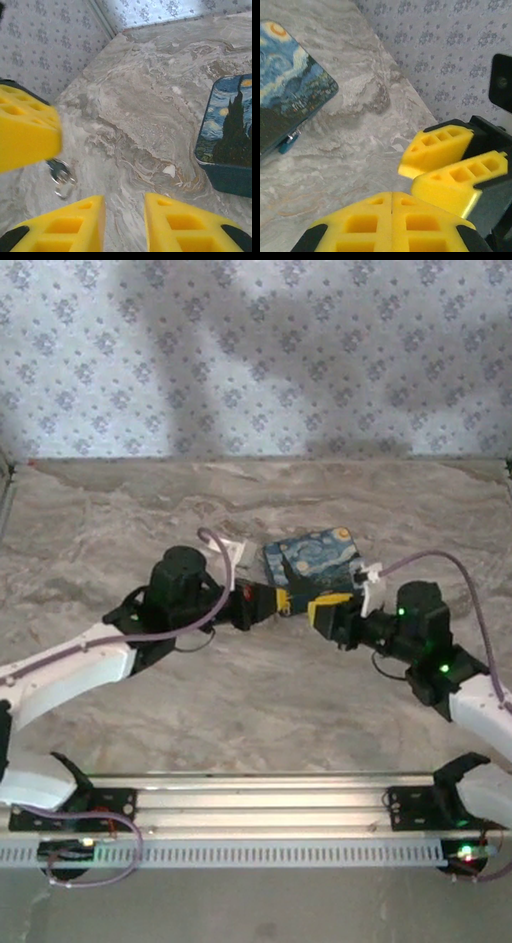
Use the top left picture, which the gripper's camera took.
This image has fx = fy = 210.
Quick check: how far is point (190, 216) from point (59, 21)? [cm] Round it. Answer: About 80 cm apart.
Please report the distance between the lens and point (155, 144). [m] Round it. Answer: The camera is 0.35 m from point (155, 144).
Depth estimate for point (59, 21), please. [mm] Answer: I'd estimate 715 mm.
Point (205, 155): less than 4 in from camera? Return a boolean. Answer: false
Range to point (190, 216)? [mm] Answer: About 72 mm from the camera.
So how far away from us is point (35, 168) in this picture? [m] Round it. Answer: It's 0.49 m away.
